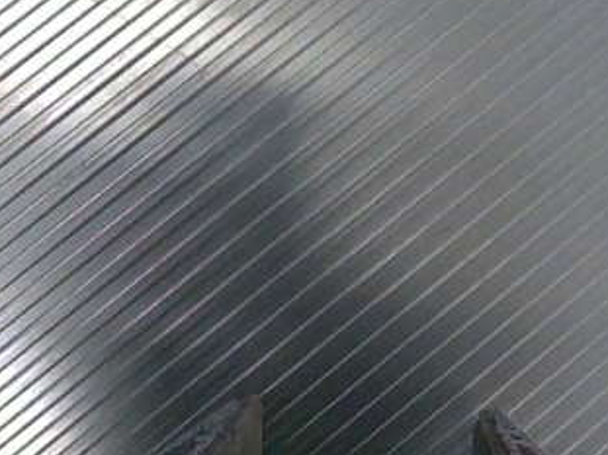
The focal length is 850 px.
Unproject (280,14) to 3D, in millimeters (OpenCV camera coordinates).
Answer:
(-3, -35, 146)

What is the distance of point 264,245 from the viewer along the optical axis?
0.489 ft

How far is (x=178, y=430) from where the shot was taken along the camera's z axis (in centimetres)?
15.0

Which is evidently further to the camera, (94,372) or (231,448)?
(94,372)

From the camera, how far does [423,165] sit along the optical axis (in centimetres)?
15.1

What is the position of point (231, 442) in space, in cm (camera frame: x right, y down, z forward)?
(-1.1, 3.2, 12.6)

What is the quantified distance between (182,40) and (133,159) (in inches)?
0.82

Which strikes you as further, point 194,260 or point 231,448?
point 194,260

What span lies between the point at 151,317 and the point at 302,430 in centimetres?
3.4

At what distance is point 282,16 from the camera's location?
14.6 centimetres

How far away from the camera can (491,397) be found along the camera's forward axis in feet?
0.516

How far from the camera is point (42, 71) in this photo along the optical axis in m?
0.142

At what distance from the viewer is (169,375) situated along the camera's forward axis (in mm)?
149

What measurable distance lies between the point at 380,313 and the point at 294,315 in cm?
1.6

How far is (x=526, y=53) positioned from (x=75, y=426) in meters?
0.103

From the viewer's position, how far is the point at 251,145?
0.147 m

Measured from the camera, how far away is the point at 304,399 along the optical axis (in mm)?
152

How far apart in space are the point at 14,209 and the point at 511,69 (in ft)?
0.288

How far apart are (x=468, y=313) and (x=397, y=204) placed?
25 mm

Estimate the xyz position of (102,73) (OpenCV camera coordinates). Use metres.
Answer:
(-0.032, -0.024, 0.143)
